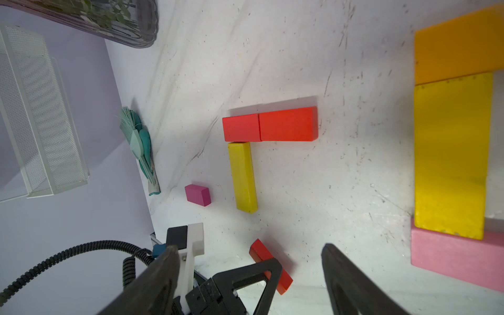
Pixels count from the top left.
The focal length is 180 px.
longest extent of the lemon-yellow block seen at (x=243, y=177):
90 millimeters.
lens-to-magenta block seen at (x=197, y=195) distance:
319 millimeters.
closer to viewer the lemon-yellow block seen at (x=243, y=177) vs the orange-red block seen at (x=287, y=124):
The orange-red block.
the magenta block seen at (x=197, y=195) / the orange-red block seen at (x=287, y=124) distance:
218 millimeters.
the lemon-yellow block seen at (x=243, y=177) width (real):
31 millimeters.
